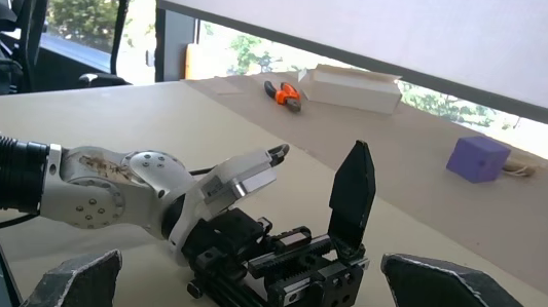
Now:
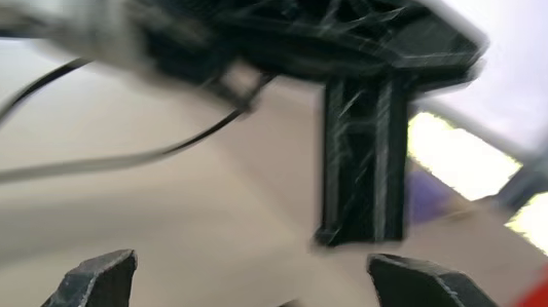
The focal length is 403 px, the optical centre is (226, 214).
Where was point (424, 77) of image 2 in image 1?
moved
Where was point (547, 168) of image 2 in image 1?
out of view
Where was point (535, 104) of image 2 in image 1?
out of view
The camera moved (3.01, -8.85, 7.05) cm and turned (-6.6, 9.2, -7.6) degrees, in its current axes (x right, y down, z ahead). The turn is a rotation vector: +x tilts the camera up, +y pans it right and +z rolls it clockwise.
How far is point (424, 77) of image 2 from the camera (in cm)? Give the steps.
Same point in image 1: it moved, so can't triangulate
Depth by eye ≈ 10.7 cm
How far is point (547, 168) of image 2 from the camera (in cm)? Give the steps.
Same point in image 1: out of view, so can't triangulate
Depth by eye ≈ 77.9 cm
